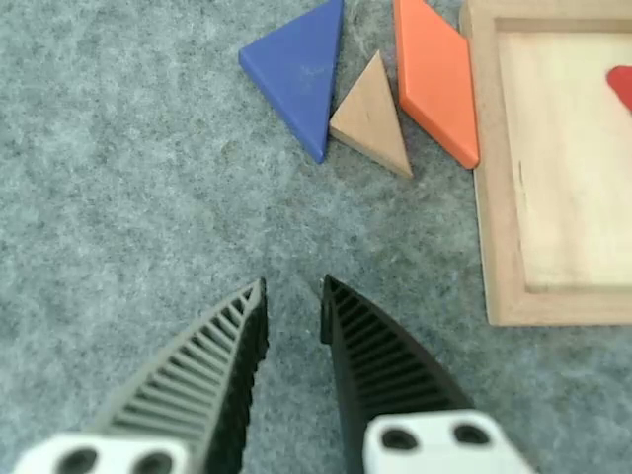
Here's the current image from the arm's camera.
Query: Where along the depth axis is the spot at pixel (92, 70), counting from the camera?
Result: 0.166 meters.
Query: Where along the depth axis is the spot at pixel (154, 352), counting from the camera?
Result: 0.144 meters.
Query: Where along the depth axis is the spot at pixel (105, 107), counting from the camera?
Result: 0.163 meters.
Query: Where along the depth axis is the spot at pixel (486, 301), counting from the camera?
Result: 0.151 meters.
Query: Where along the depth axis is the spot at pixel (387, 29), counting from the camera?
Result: 0.173 meters.
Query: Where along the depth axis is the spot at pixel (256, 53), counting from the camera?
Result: 0.157 meters.
